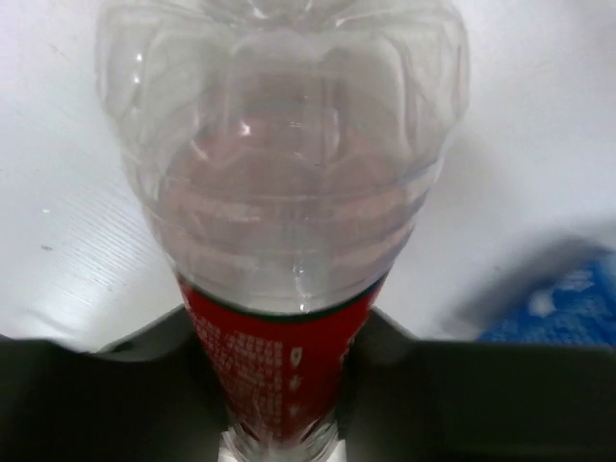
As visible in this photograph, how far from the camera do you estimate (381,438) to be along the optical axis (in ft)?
0.212

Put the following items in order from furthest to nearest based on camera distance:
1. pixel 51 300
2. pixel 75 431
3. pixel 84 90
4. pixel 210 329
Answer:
pixel 51 300 > pixel 84 90 > pixel 210 329 > pixel 75 431

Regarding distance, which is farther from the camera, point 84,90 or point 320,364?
point 84,90

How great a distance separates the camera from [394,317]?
0.653 ft

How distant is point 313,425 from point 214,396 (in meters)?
0.028

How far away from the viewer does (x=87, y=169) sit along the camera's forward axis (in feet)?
0.526

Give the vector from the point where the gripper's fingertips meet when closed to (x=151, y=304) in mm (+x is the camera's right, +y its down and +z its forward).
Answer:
(-83, 25, 74)

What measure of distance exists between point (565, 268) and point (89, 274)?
23.8 cm

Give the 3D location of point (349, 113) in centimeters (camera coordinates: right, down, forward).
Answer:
(1.6, -4.0, 12.4)

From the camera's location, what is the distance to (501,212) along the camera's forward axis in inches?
5.71

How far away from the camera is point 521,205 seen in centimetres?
14.2

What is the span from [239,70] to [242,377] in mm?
92

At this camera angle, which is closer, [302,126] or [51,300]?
[302,126]

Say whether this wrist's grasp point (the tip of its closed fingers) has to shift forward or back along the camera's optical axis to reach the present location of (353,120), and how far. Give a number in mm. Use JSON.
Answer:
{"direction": "back", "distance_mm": 24}

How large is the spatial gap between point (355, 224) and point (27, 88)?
13.2 centimetres

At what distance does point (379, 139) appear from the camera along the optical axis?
129 millimetres

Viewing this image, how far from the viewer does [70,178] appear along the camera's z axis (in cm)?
16.5

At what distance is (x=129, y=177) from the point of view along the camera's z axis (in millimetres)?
158

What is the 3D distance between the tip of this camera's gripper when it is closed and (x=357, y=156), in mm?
54

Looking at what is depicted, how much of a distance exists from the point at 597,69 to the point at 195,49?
0.119m

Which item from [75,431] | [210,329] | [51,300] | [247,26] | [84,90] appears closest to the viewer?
[75,431]

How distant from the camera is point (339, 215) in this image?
14.4cm

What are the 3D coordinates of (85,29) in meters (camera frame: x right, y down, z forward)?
(-0.069, -0.066, 0.120)

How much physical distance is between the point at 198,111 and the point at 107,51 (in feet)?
0.112

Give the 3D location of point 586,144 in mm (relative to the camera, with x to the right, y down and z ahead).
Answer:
(94, -29, 122)

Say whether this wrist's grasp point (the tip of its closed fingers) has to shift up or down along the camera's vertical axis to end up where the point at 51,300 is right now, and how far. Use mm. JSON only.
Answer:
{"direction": "down", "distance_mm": 25}

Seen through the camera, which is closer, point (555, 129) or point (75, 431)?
point (75, 431)
